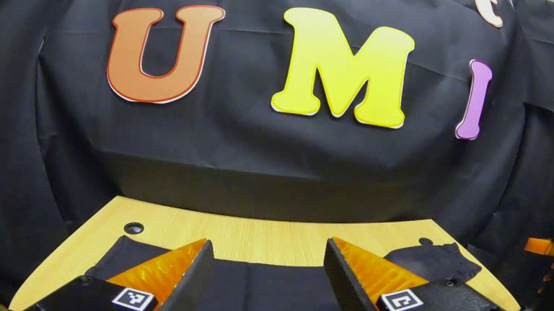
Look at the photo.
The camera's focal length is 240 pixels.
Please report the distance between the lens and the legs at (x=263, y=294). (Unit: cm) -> 35.6
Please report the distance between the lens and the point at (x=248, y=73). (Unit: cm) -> 50.3
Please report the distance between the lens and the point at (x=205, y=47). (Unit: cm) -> 47.4
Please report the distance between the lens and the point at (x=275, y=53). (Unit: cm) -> 49.3
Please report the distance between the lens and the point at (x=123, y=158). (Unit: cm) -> 53.5
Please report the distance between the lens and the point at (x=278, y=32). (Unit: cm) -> 47.6
